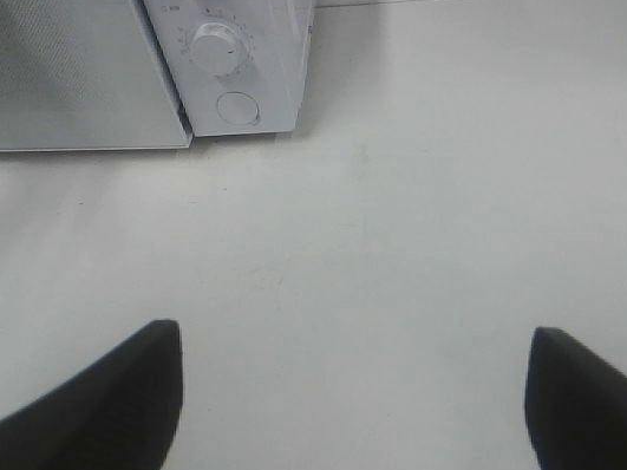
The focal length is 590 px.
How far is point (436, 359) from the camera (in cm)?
37.8
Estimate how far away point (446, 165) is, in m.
0.494
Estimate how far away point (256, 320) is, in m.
0.409
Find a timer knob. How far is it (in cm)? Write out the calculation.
Location: (219, 46)
Edges: (202, 68), (234, 30)
Size in pixels = sqrt((234 - 202)^2 + (68 - 30)^2) = 50 px
Physical size: about 3.8 cm
Distance from the camera = focal length * physical size / size in pixels = 590 * 3.8 / 50 = 44.8 cm
